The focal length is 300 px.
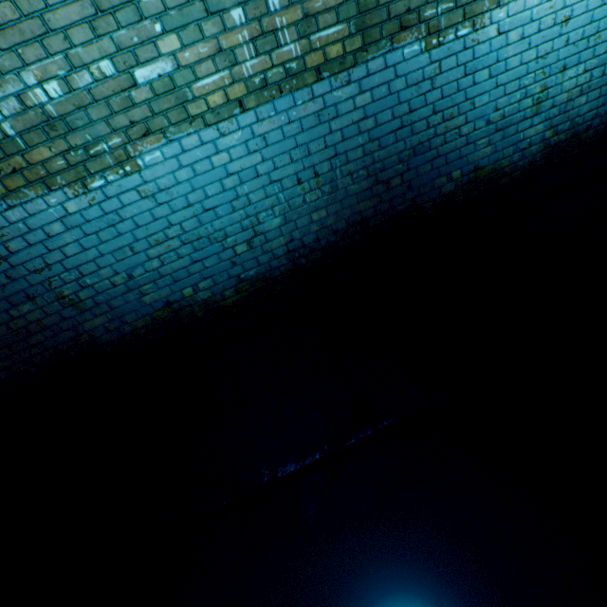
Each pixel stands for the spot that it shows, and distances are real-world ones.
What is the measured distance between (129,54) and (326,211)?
5.85 feet

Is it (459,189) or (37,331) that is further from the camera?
(459,189)

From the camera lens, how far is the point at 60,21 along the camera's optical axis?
1.82m

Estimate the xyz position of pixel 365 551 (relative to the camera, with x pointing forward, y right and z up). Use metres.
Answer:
(1.80, 0.37, -1.47)

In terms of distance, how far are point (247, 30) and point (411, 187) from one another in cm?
184

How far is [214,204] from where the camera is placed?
2.59 metres

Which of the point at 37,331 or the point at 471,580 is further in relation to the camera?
the point at 37,331

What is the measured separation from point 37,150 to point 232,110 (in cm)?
138

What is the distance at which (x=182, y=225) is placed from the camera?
2600 millimetres

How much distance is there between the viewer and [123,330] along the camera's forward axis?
2916 mm

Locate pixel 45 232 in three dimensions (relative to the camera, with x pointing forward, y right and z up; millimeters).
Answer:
(2363, -2012, 550)

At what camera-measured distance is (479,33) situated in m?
2.47

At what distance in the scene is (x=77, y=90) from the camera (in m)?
2.00

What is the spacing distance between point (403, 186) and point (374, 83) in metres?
0.90

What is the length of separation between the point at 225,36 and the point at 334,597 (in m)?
3.53

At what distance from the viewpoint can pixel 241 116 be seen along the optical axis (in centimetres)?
232

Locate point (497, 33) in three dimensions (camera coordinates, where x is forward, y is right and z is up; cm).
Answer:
(251, 160, 223)

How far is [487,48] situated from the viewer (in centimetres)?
254

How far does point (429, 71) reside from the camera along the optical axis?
251 centimetres

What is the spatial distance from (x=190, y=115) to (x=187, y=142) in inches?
7.3

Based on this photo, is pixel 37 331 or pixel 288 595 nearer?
pixel 288 595

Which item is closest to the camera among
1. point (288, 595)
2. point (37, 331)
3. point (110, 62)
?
point (288, 595)

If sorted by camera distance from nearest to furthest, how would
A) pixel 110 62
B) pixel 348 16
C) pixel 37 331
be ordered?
pixel 110 62 < pixel 348 16 < pixel 37 331
